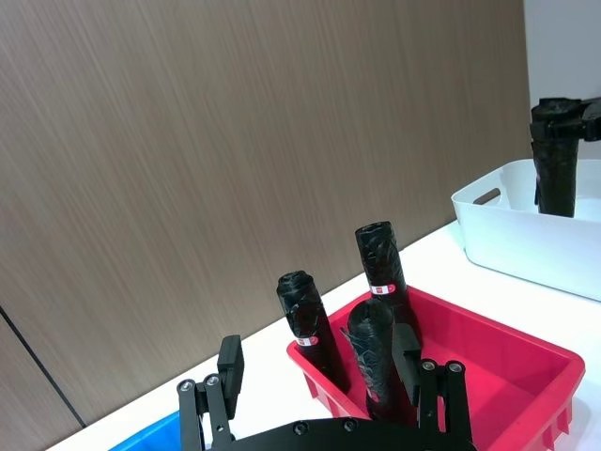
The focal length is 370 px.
Operator: In this picture, how far from the camera is pixel (474, 211) in inches? Roughly is fine.
Robot: 21 inches
Operator: pixel (357, 278) vs pixel (117, 363), which is further away
Robot: pixel (357, 278)
Operator: distance camera pixel (460, 272)
Give it in inches. Roughly is fine.
Robot: 23 inches
Operator: Guess how far pixel (207, 33) is from the lens. Give it in inches. Roughly is fine.
Robot: 20 inches
Operator: Quick one: depth of pixel (146, 336) in inches? Roughly is fine.
Robot: 21 inches
Operator: Between pixel (357, 278) and pixel (146, 336), how far is it in inches? Roughly is fine.
Robot: 14 inches
